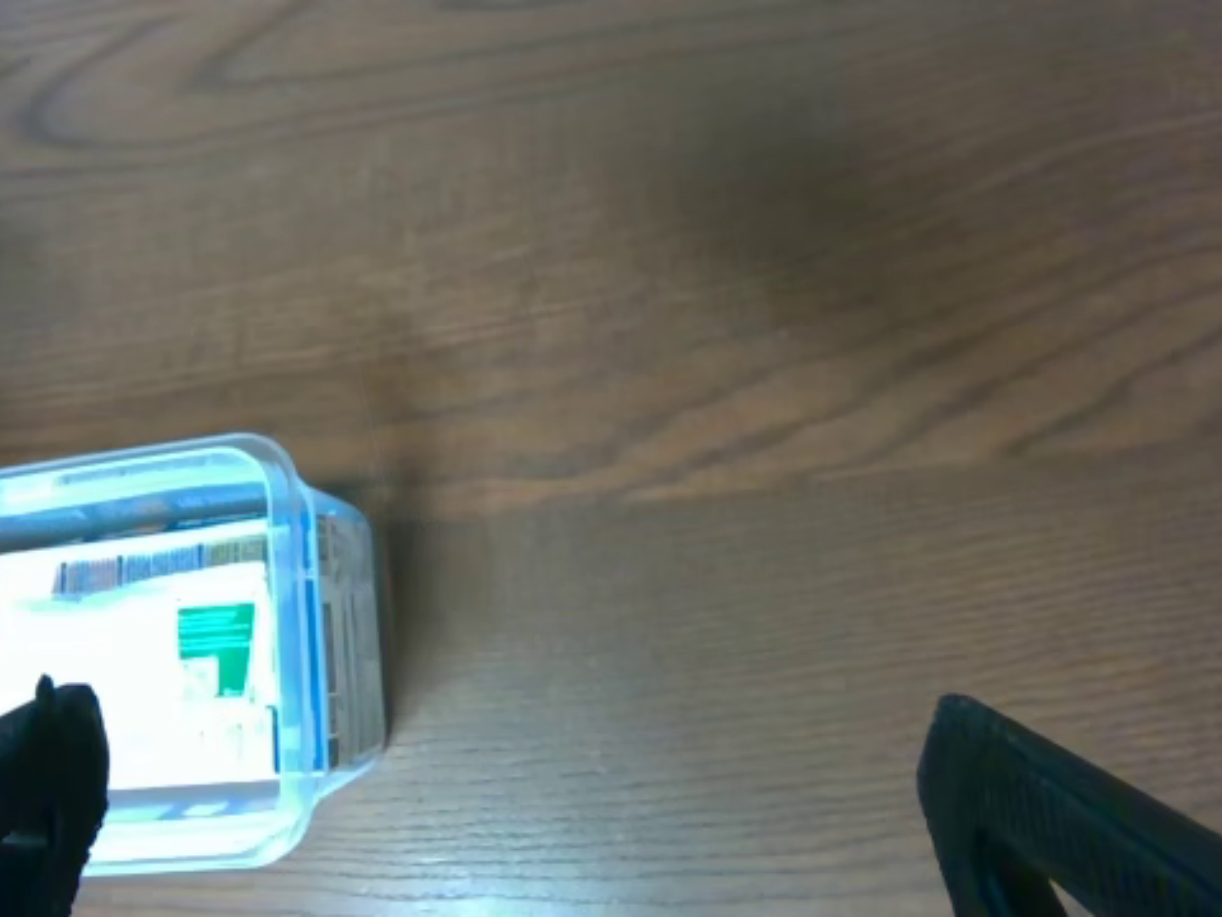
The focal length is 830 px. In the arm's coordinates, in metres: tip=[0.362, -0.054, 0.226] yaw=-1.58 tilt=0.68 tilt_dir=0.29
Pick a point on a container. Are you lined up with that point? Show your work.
Container: pixel (222, 826)
Where the gripper would land if lowered straight down: (653, 673)
Error right in the picture ≈ -0.144 m
Error up in the picture ≈ -0.052 m
Picture right, in the arm's axes = (cos(yaw), sin(yaw)) = (cos(-1.58), sin(-1.58)) = (-0.009, -1.000)
Picture up, in the arm's axes = (-sin(yaw), cos(yaw)) = (1.000, -0.009)
Move = error right * picture right + error up * picture up = -0.144 * (-0.009, -1.000) + (-0.052) * (1.000, -0.009) = (-0.051, 0.144) m
Goal = tip + move = (0.362, -0.054) + (-0.051, 0.144) = (0.311, 0.090) m
Length of the move = sqrt((-0.051)^2 + 0.144^2) = 0.153 m
Lined up (within 0.02 m)? 0.153 >= 0.02, so no
